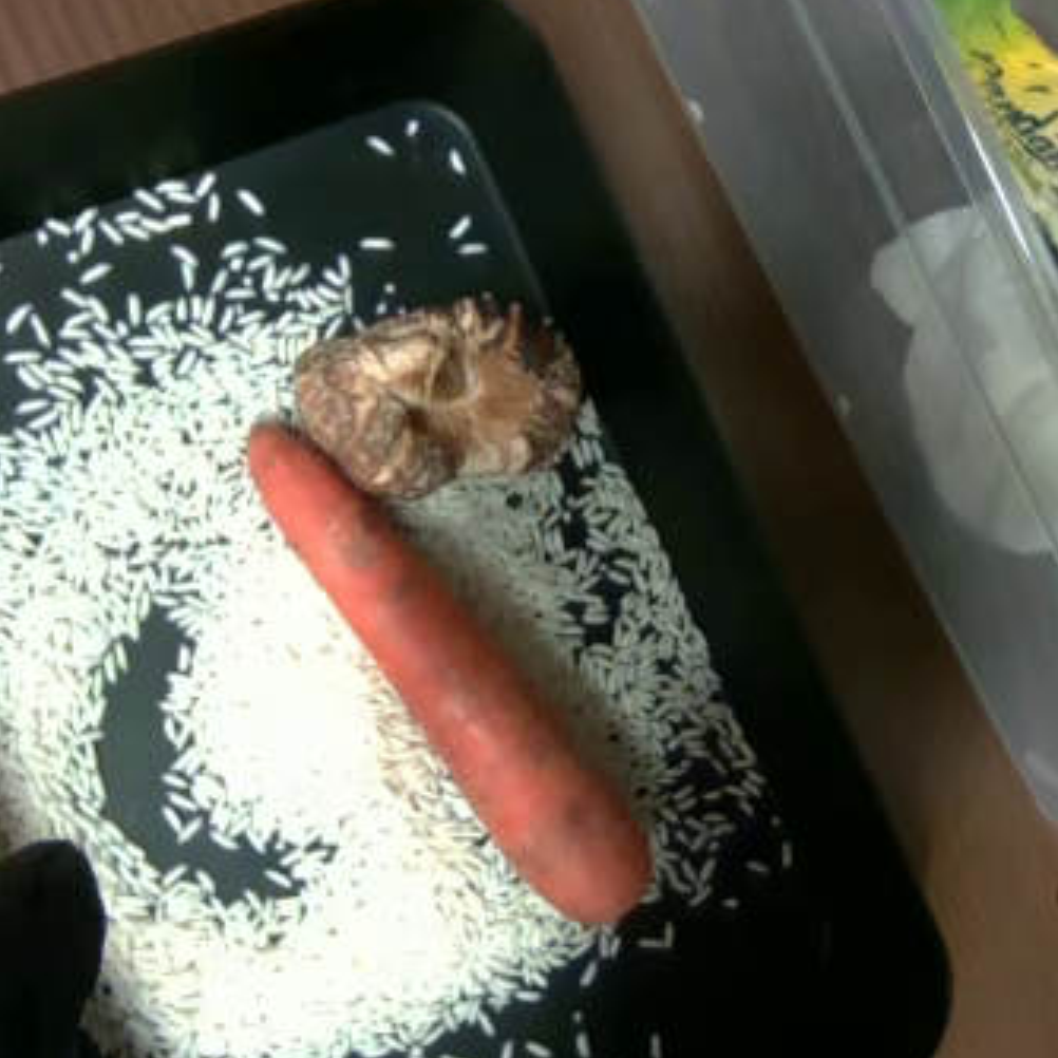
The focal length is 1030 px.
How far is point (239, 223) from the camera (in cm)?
23.7
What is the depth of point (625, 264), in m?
0.23
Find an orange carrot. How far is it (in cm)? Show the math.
Location: (549, 803)
Endpoints: (266, 425), (626, 911)
Apparent size = √((626 − 266)² + (911 − 425)²) = 605 px
Physical size ≈ 13.5 cm
Distance = focal length × physical size / apparent size = 1030 × 13.5 / 605 = 23.0 cm
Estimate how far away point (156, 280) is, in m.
0.23
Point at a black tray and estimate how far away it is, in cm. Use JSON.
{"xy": [822, 1015], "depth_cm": 26.4}
